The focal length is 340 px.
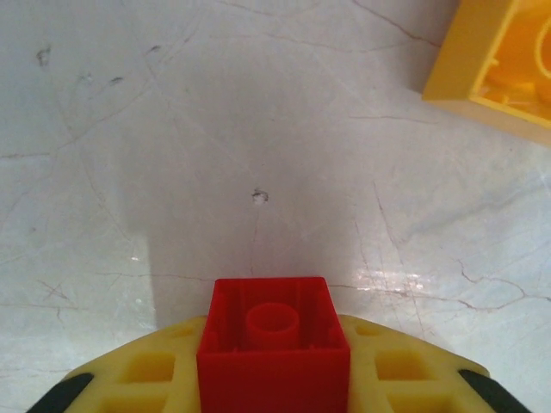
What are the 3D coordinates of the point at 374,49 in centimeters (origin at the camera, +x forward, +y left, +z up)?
(8.2, -2.5, 3.9)

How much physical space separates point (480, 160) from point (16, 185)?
0.405 feet

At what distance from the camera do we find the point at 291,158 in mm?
89

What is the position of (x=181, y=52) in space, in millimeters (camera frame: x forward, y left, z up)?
(79, 21, 37)

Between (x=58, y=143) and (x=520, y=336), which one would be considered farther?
(x=520, y=336)

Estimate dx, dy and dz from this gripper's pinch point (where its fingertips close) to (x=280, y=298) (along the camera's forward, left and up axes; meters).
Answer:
(-0.001, -0.002, 0.011)

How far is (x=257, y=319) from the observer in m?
0.079

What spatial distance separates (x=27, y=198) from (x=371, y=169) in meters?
0.091

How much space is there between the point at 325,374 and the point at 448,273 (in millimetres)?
58

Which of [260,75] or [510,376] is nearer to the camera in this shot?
[260,75]

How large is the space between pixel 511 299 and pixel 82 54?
0.141m

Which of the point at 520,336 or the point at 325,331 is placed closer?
the point at 325,331

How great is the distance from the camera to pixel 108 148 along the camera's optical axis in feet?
0.277

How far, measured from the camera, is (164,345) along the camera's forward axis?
0.072 meters

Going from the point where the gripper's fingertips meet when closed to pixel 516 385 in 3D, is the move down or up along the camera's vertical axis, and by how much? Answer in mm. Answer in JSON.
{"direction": "down", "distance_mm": 27}

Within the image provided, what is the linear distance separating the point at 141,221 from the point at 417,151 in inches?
3.02

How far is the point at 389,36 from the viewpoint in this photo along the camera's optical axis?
8.2 cm

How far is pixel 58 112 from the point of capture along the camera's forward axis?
0.081 m

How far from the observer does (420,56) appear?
8.4 centimetres

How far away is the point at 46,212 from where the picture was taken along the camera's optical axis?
0.088 m

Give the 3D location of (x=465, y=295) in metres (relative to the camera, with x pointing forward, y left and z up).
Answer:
(0.105, -0.061, -0.028)

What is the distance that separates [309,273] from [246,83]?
5.5 centimetres

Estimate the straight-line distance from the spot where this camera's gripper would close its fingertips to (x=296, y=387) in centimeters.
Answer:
2.5

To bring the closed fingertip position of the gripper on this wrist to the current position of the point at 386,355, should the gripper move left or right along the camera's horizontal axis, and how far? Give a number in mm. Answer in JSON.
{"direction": "right", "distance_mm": 23}

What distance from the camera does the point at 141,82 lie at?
0.265ft
